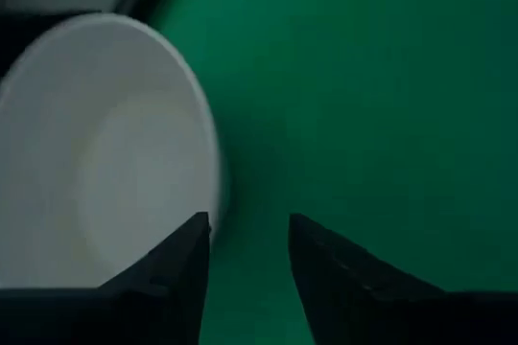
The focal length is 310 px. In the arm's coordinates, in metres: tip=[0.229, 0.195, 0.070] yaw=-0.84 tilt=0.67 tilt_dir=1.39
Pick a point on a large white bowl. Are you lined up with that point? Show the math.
Large white bowl: at (100, 159)
Where the gripper would land if lowered vertically: (299, 228)
Gap right in the image ≈ -0.117 m
Gap up in the image ≈ 0.043 m
Image right, in the arm's axes = (cos(yaw), sin(yaw)) = (cos(-0.84), sin(-0.84)) = (0.667, -0.745)
Image up, in the arm's axes = (-sin(yaw), cos(yaw)) = (0.745, 0.667)
Move = gap right * image right + gap up * image up = -0.117 * (0.667, -0.745) + 0.043 * (0.745, 0.667) = (-0.046, 0.116) m
New position = tip + move = (0.229, 0.195) + (-0.046, 0.116) = (0.183, 0.311) m
Distance to move = sqrt((-0.046)^2 + 0.116^2) = 0.125 m
Lined up (within 0.02 m)? 0.125 >= 0.02, so no
